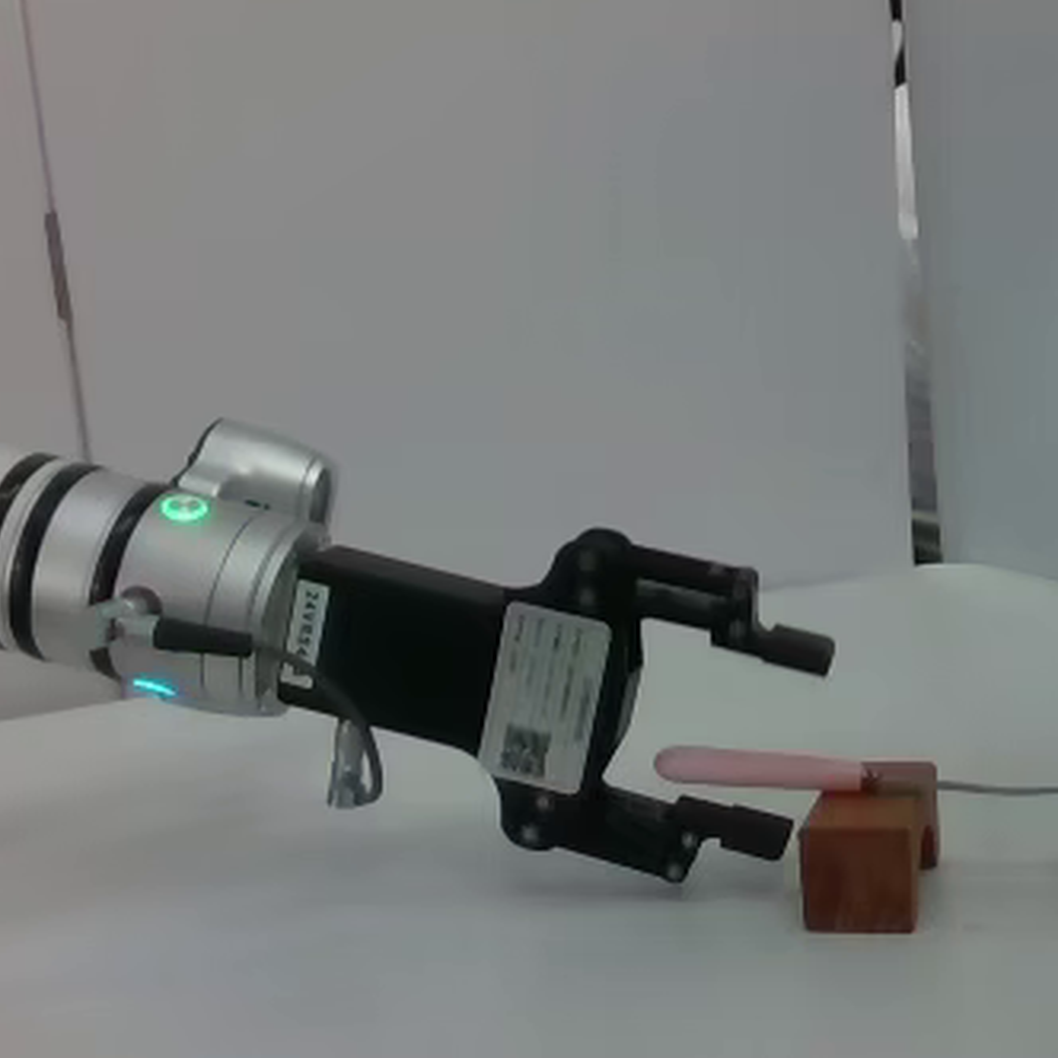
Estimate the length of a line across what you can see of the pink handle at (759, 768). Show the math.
Real size ≈ 6.0 cm
Opposite edges: (654, 764), (868, 773)
Apparent size = √((868 - 654)² + (773 - 764)²) = 214 px
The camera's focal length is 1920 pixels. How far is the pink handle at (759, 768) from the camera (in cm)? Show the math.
Depth = focal length × real size / apparent size = 1920 × 6.0 / 214 = 53.8 cm
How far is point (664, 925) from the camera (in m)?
0.530
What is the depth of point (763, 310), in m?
0.947
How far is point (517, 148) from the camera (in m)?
0.884
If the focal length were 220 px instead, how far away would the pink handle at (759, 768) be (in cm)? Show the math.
Depth = focal length × real size / apparent size = 220 × 6.0 / 214 = 6.2 cm
